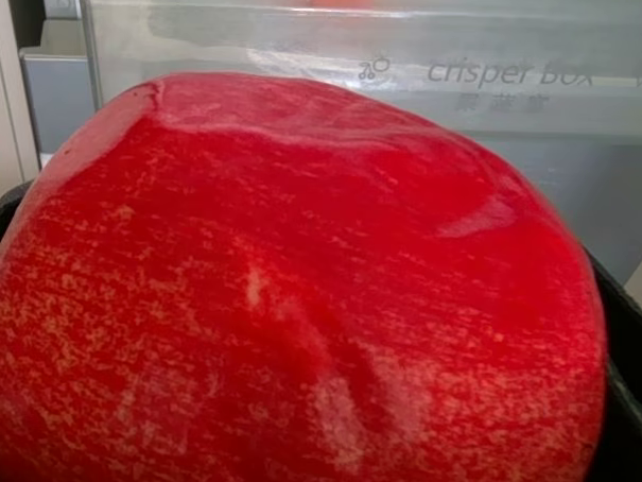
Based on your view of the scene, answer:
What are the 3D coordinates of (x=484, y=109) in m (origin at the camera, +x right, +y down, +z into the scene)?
(0.089, -0.074, 0.402)

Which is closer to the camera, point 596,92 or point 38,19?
point 596,92

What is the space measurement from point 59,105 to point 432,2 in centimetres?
32.8

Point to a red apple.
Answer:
(289,325)

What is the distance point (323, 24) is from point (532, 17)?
107mm

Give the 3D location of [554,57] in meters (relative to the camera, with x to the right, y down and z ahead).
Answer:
(0.121, -0.098, 0.385)

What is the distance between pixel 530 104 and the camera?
1.326 ft

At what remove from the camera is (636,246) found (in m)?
0.773

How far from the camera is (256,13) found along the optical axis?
0.338m

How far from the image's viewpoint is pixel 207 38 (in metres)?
0.344

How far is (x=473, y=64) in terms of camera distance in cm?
38.0

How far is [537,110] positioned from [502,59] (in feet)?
0.145

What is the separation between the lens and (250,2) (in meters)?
0.334

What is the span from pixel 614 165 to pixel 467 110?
1.117ft

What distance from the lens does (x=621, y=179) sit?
2.291ft

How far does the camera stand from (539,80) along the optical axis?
1.290ft
